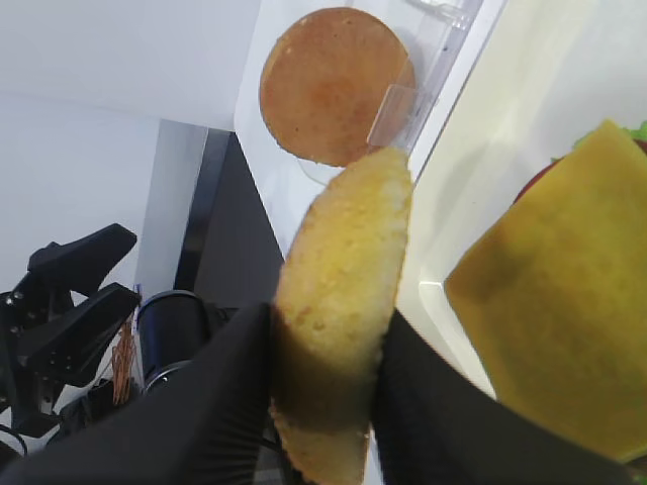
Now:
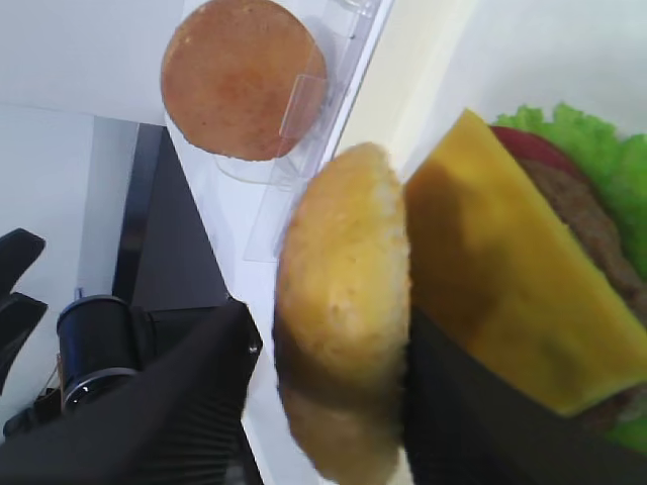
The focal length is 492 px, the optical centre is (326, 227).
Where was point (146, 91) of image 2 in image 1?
[217, 98]
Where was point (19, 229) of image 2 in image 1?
[114, 224]
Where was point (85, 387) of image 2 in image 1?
[164, 377]
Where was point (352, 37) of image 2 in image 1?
[444, 49]
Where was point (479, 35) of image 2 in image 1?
[590, 48]
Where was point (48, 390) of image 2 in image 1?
[101, 381]
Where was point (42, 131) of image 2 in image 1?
[112, 134]
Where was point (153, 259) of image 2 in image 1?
[215, 259]
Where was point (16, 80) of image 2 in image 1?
[101, 85]
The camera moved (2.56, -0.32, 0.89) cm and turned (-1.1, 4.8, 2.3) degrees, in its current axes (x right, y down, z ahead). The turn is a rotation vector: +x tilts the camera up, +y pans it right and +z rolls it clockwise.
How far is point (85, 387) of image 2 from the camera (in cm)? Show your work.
Same point in image 1: (164, 377)
Lens distortion: small
With the camera's turn undone = (164, 377) rotated by (1.1, -4.8, -2.3) degrees = (124, 379)
Parallax in x = 124 − 85 = 39 px
Pixels from centre = 124 − 326 = -202 px
Depth = (focal length × move right − pixels from centre × move ahead) ÷ parallax = (492 × 2.56 − (-202) × 0.89) ÷ 39 = (1259.52 − (-179.78)) ÷ 39 = 1439.3 ÷ 39 = 36.9 cm
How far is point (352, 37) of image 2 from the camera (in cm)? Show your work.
Same point in image 1: (444, 49)
Lens distortion: small
With the camera's turn undone = (444, 49) rotated by (1.1, -4.8, -2.3) degrees = (395, 37)
Parallax in x = 395 − 352 = 43 px
Pixels from centre = 395 − 326 = 69 px
Depth = (focal length × move right − pixels from centre × move ahead) ÷ parallax = (492 × 2.56 − 69 × 0.89) ÷ 43 = (1259.52 − 61.41) ÷ 43 = 1198.11 ÷ 43 = 27.9 cm
